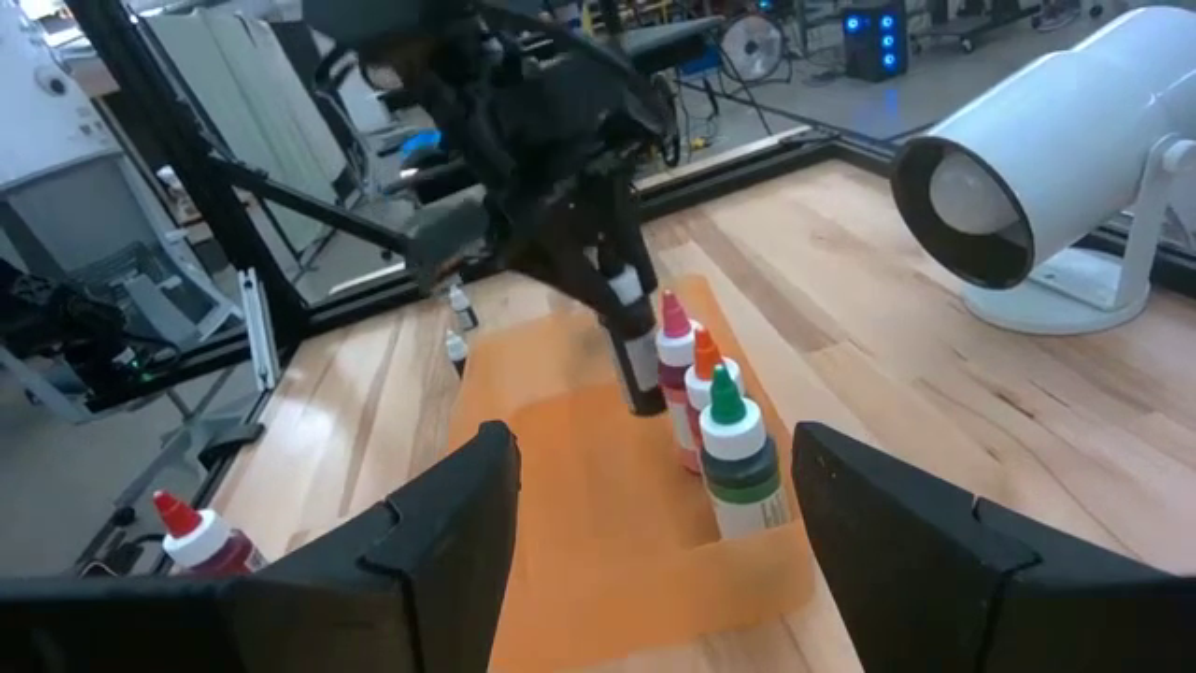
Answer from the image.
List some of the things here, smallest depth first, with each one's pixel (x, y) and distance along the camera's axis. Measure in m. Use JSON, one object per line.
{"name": "green-capped bottle", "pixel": [740, 470], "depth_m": 0.267}
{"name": "red-capped bottle", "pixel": [200, 543], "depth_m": 0.310}
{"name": "pink-capped bottle", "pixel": [675, 341], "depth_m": 0.327}
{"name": "orange mat", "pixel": [619, 550], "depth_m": 0.345}
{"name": "white lamp", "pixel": [998, 191], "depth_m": 0.354}
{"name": "small dark bottle", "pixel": [456, 348], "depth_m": 0.548}
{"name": "black computer tower", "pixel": [875, 34], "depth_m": 3.939}
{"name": "round fan", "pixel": [754, 47], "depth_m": 4.746}

